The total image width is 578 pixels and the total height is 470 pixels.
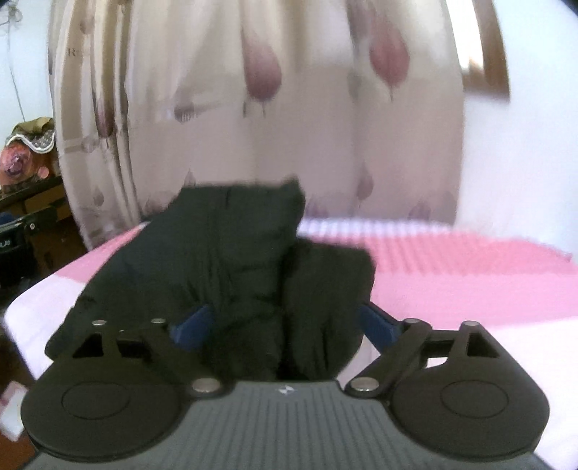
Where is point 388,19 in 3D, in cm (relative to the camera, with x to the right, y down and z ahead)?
(20.0, -43.5, 37.1)

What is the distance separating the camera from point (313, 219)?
0.67 m

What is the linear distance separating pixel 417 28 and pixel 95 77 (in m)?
0.95

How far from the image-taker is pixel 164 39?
1.803 ft

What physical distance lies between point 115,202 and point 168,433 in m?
1.14

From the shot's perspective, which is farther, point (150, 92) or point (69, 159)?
point (69, 159)

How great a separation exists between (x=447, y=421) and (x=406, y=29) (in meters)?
0.61

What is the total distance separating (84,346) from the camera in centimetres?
6.4

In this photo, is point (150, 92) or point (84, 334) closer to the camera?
point (84, 334)

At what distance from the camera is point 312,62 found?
48.7 cm

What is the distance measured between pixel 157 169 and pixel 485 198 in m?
0.90

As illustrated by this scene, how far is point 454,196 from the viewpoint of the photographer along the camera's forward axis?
20.63 inches

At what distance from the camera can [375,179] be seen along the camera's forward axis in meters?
0.55

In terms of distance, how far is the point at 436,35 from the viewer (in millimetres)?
376

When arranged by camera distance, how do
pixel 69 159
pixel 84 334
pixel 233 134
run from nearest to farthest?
pixel 84 334, pixel 233 134, pixel 69 159

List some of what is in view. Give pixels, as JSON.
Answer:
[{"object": "black garment", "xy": [231, 253]}]

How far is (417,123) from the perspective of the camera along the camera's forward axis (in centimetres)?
46.9

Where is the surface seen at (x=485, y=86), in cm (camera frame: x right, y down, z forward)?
(43.1, -33.4, 39.5)
